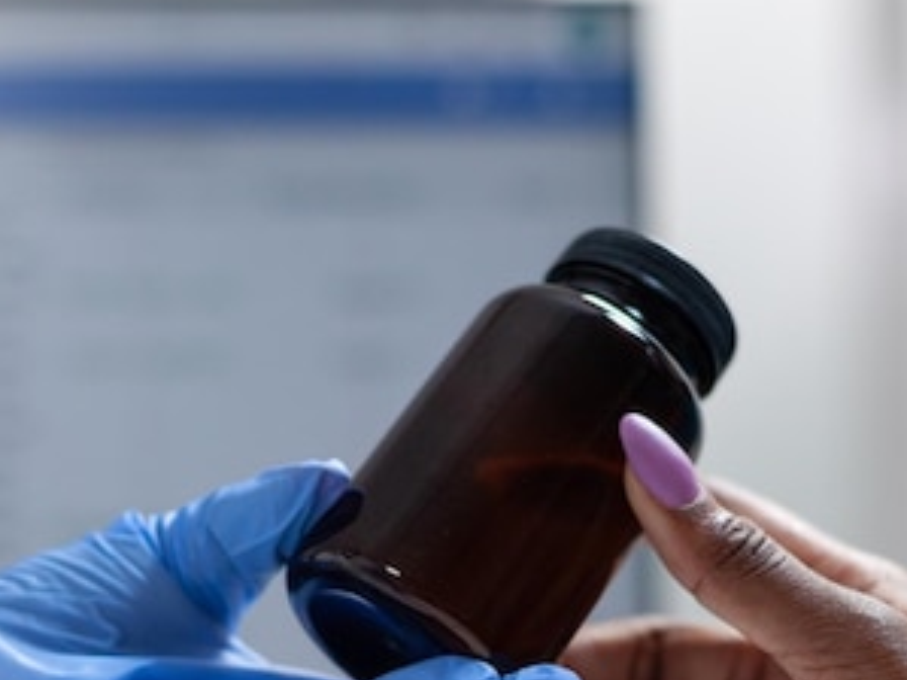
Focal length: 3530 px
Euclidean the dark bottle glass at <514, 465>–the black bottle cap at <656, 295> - 5.1 centimeters
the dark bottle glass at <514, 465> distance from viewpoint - 75.0 centimeters
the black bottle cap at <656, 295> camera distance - 76.5 centimeters
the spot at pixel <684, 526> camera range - 76.2 centimeters
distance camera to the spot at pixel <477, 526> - 74.1 centimeters
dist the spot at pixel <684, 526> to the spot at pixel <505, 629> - 4.6 centimeters
